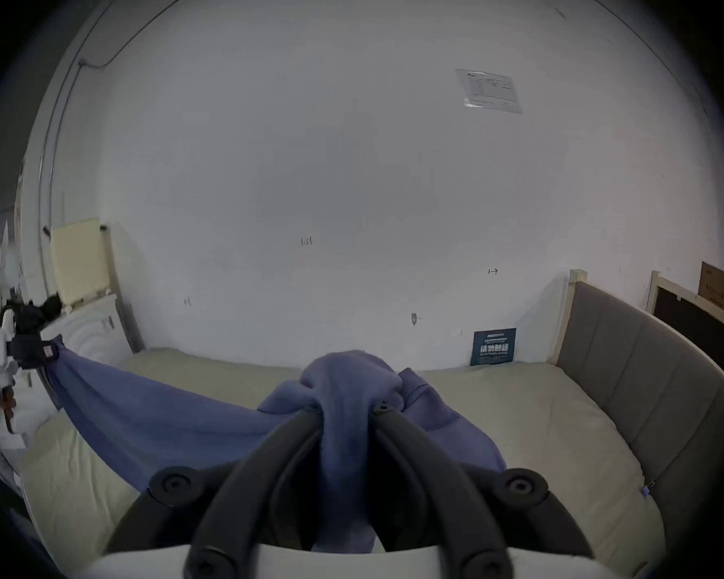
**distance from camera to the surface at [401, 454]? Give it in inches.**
~2.4 in

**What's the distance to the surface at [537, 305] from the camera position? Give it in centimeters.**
~70.4 cm

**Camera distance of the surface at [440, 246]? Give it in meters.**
~0.696 m

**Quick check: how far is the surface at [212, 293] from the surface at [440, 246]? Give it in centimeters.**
~88.8 cm

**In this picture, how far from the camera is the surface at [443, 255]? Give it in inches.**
~27.7 in

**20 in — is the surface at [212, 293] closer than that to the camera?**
No

